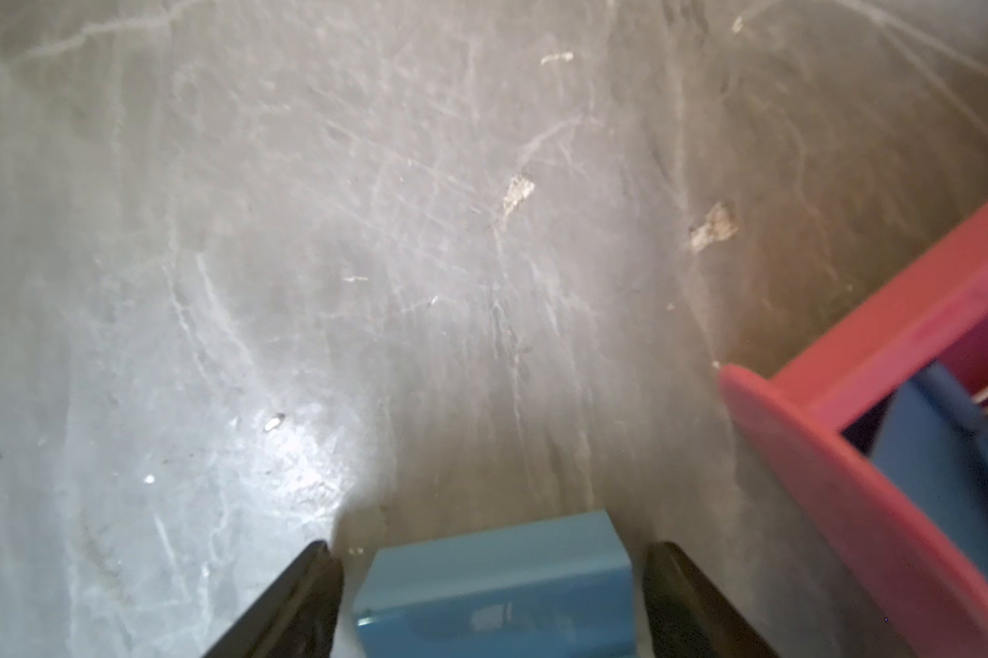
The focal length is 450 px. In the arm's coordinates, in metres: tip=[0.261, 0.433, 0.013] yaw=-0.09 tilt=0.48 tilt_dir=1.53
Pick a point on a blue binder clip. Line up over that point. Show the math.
Blue binder clip: at (496, 606)
Going straight down, the gripper lands at: (485, 565)
Gap right in the picture: about 0.002 m
Gap up in the picture: about 0.000 m
Picture right, in the arm's axes = (cos(yaw), sin(yaw)) = (cos(-0.09), sin(-0.09)) = (0.996, -0.090)
Picture up, in the arm's axes = (-sin(yaw), cos(yaw)) = (0.090, 0.996)
Move = gap right * picture right + gap up * picture up = 0.002 * (0.996, -0.090) + 0.000 * (0.090, 0.996) = (0.002, 0.000) m
Goal = tip + move = (0.261, 0.433) + (0.002, 0.000) = (0.263, 0.433) m
Distance to move = sqrt(0.002^2 + 0.000^2) = 0.002 m
Lined up to begin with (within 0.02 m)? 0.002 < 0.02, so yes
